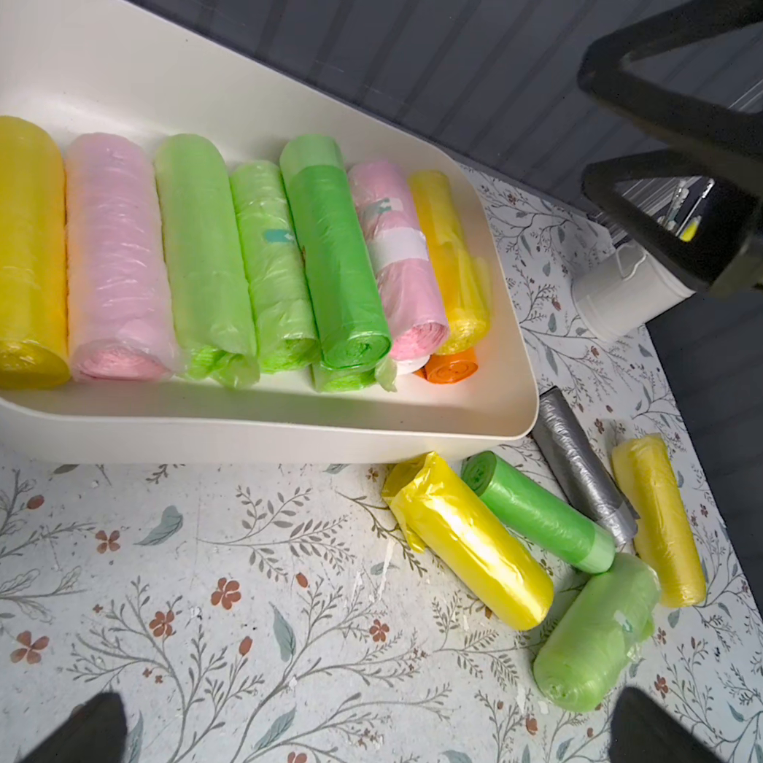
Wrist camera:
In the image seen by the wrist camera, must the arm shift upward or downward to aim at the storage box @ (75, 65)? Tell me briefly. Up, in its own frame.
In the image seen by the wrist camera, must the arm shift upward or downward to aim at the pale green roll @ (216, 332)? Tell me briefly. Up, in its own frame.
Along the gripper's forward direction, how far do the fingertips have left to the yellow roll @ (445, 518)? Tell me briefly. 8.2 in forward.
The storage box @ (75, 65): left or right of the hand? Answer in a sentence. For the storage box @ (75, 65), it's left.
Depth of the darker green roll @ (532, 512) from the viewer? Answer in a sentence. I'd estimate 15.4 in.
how far forward along the gripper's axis is the storage box @ (75, 65) relative to the finger tips
Tell me briefly. 12.3 in ahead.
